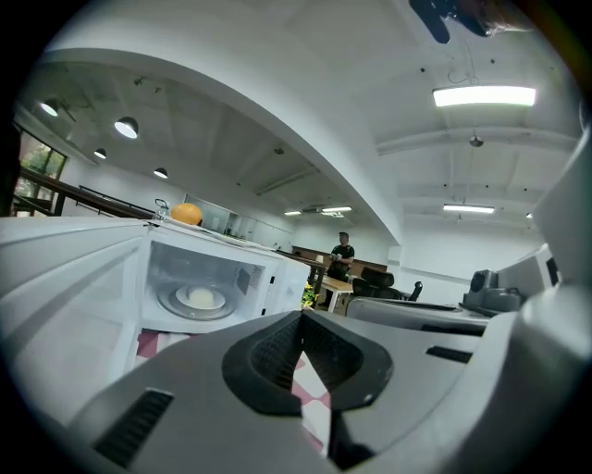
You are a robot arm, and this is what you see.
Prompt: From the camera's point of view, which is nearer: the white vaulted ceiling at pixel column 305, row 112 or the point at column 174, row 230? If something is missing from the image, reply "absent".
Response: The point at column 174, row 230.

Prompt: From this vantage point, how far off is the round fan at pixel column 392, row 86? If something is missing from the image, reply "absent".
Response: absent

